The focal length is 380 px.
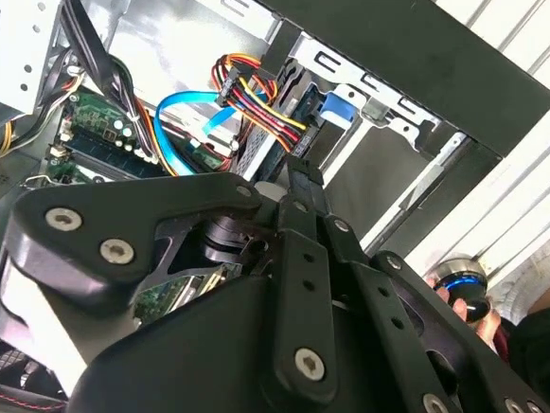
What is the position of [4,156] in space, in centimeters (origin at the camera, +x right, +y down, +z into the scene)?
(-25.6, -4.7, 34.8)

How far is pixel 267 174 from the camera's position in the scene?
0.221 m

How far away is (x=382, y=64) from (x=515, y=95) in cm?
6.5

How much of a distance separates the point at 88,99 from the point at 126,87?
8.8cm

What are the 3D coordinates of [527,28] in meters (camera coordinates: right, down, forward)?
(0.220, -0.155, 0.323)

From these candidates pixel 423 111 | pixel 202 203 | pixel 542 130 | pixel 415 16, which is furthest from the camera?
pixel 542 130

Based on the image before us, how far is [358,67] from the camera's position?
169mm

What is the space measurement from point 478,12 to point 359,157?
0.158m

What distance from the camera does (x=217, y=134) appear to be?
14.17 inches

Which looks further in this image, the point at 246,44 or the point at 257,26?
the point at 246,44

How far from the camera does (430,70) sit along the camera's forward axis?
0.542 ft

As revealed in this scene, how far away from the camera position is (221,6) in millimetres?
154

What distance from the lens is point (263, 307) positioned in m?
0.079

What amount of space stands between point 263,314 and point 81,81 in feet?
1.076

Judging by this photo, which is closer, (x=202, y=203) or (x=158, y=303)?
(x=202, y=203)

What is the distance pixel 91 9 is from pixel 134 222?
0.238 metres

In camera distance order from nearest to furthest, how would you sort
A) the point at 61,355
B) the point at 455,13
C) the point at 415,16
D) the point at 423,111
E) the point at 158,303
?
1. the point at 61,355
2. the point at 415,16
3. the point at 423,111
4. the point at 455,13
5. the point at 158,303

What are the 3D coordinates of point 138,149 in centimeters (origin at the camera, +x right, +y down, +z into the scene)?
(-12.5, -5.3, 34.3)

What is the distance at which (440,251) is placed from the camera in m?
0.454

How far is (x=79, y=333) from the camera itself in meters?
0.063

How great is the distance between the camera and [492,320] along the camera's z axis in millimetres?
455

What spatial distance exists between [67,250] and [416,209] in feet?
0.596

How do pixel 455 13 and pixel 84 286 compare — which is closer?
pixel 84 286
